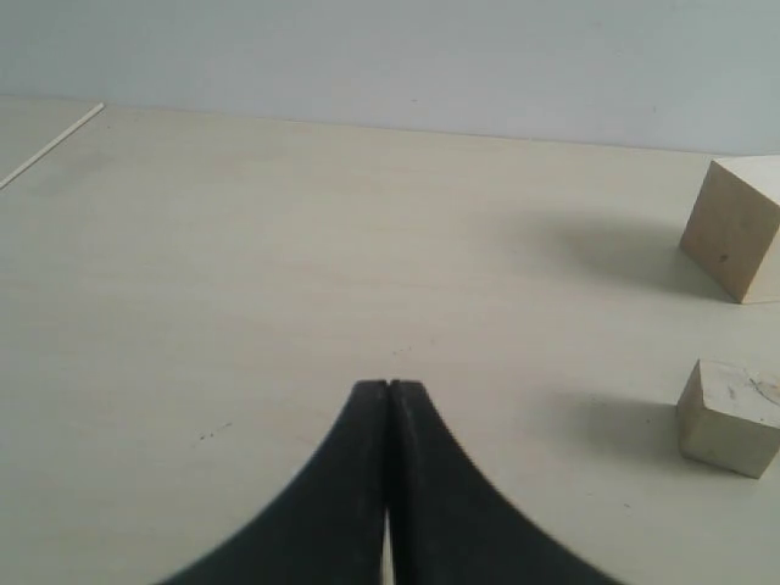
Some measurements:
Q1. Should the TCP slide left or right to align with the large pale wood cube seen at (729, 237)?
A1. Right.

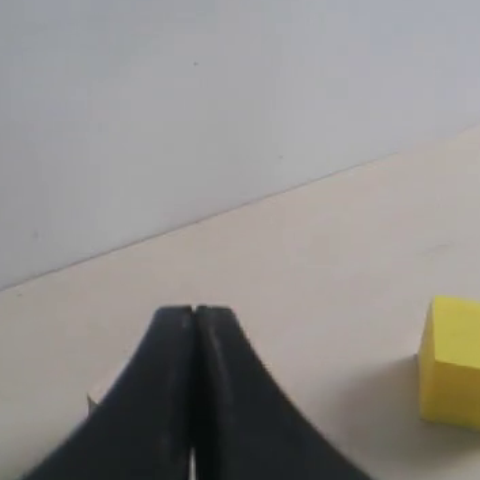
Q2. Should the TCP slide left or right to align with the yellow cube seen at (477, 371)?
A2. Right.

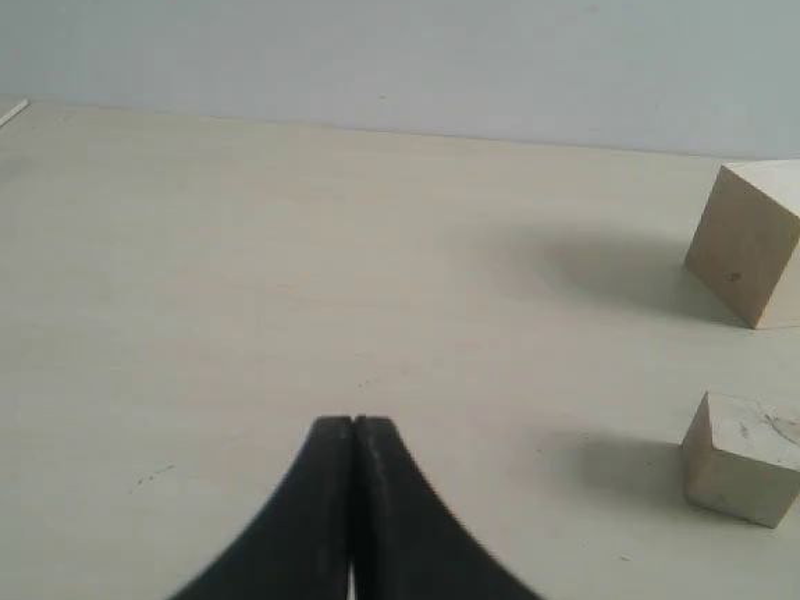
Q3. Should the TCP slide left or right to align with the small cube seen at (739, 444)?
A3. Right.

